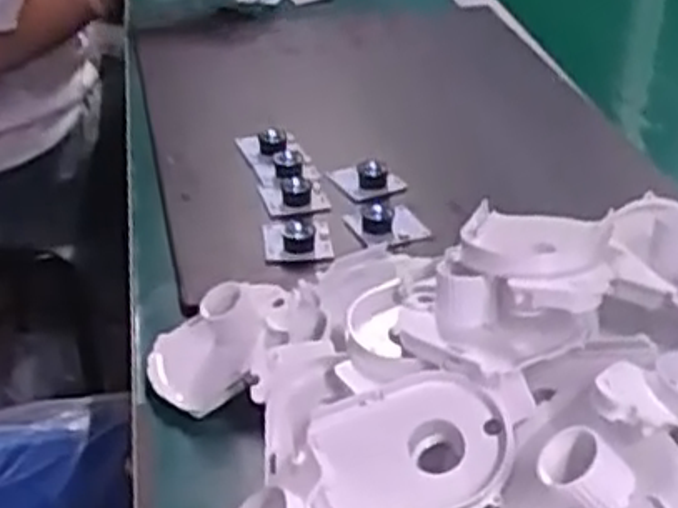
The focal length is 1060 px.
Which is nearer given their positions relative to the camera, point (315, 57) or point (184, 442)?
point (184, 442)

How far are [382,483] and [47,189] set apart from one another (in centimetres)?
80.4

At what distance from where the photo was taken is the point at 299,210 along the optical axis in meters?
0.730

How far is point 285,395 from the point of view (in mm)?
492

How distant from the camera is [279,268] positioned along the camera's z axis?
0.682m

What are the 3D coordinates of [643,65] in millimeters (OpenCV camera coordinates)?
(477, -294, 1681)

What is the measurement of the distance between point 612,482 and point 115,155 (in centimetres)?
88.3

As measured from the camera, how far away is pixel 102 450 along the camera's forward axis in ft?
2.474

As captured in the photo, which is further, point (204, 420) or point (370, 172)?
point (370, 172)

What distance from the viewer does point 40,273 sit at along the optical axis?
1.262m

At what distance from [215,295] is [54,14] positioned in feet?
1.553

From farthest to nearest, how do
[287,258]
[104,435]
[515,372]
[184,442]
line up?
1. [104,435]
2. [287,258]
3. [184,442]
4. [515,372]

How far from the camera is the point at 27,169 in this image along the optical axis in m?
1.128

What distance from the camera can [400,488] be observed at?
1.449 feet

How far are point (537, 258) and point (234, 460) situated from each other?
198 millimetres

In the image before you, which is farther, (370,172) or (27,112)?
(27,112)

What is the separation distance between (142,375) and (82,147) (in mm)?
617

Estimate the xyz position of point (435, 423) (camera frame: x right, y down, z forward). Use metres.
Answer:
(0.041, 0.073, 0.452)

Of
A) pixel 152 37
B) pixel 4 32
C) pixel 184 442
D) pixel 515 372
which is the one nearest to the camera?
pixel 515 372

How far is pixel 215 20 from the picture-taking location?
1.050 metres

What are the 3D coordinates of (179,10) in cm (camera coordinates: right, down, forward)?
(-17.2, -26.1, 114.4)

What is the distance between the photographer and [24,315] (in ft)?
5.179

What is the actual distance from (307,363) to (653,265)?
6.52 inches
